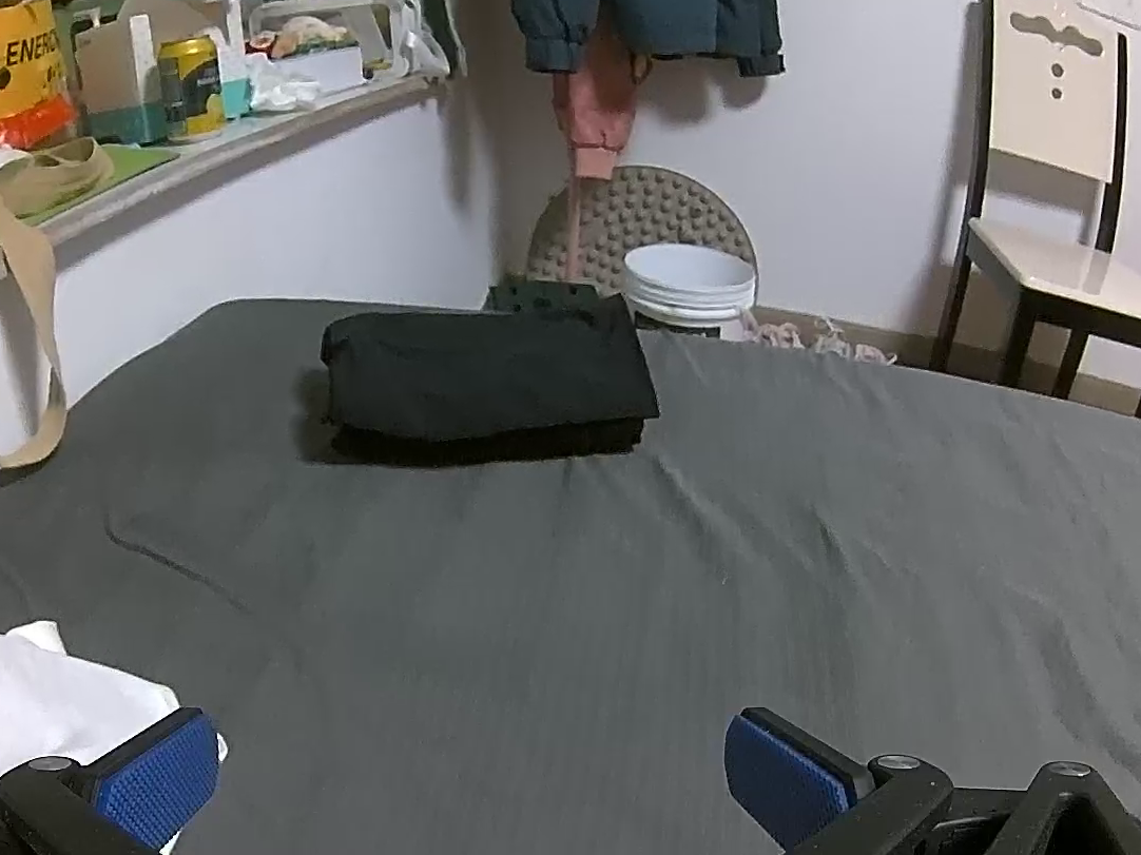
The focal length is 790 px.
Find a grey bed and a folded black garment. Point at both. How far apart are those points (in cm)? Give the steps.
Grey bed: pixel (577, 595), depth ≈ 42.2 cm
Folded black garment: pixel (486, 387), depth ≈ 50.1 cm
Difference across the image ≈ 13.4 cm
Depth difference = 50.1 − 42.2 = 7.9 cm
Distance = √(difference across the image² + depth difference²) = √(13.4² + 7.9²) = 15.6 cm
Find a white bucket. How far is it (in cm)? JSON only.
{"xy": [685, 291], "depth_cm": 126.9}
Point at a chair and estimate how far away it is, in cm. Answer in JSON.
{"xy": [1075, 266], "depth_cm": 108.7}
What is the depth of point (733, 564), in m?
0.434
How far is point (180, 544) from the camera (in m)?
0.463
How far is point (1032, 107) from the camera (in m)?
1.095
